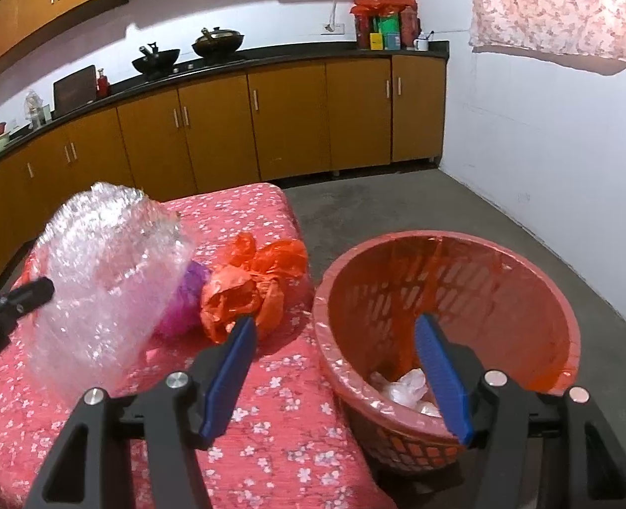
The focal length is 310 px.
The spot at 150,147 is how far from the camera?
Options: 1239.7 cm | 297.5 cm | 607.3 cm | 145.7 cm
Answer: 145.7 cm
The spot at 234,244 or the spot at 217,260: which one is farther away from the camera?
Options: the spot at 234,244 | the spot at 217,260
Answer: the spot at 217,260
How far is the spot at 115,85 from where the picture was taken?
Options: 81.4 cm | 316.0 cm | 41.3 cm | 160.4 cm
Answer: 160.4 cm
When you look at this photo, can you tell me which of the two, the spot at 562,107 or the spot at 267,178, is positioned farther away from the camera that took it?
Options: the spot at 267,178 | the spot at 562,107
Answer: the spot at 267,178
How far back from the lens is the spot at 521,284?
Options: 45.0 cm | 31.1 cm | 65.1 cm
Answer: 31.1 cm
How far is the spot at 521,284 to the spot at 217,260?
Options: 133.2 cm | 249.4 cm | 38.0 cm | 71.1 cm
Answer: 38.0 cm
